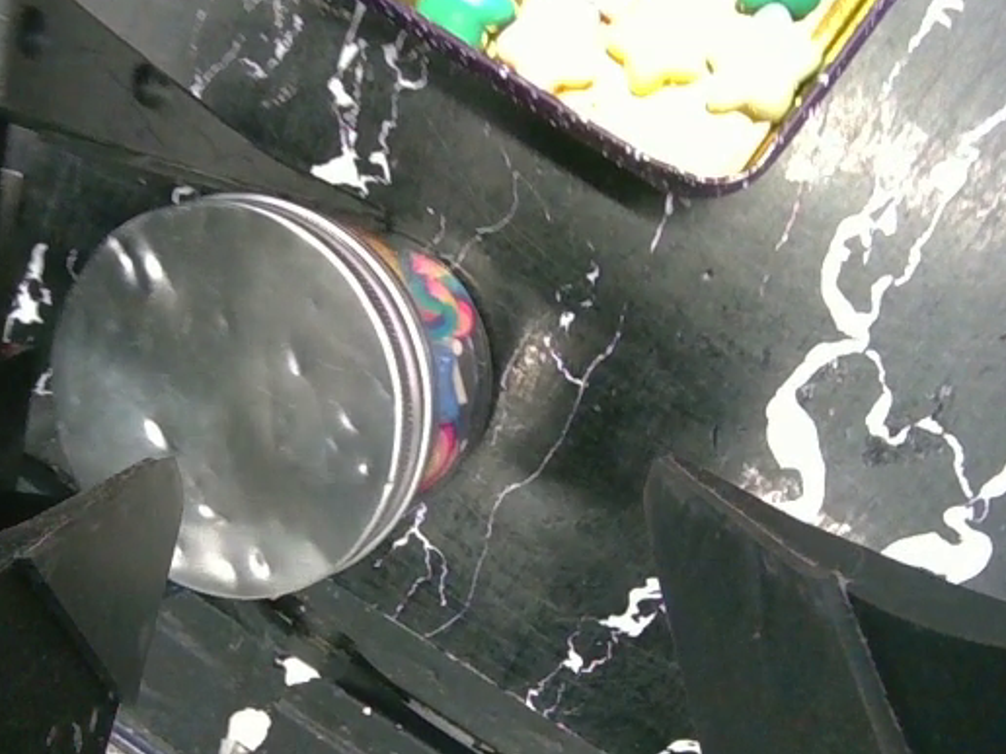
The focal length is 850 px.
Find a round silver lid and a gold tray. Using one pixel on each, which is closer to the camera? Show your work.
Round silver lid: at (234, 365), depth ≈ 16.4 cm
Gold tray: at (693, 145), depth ≈ 19.8 cm
Comparison: 16.4 < 19.8
Closer to the camera: round silver lid
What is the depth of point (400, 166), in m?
0.224
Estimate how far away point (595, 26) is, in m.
0.193
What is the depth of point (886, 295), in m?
0.200
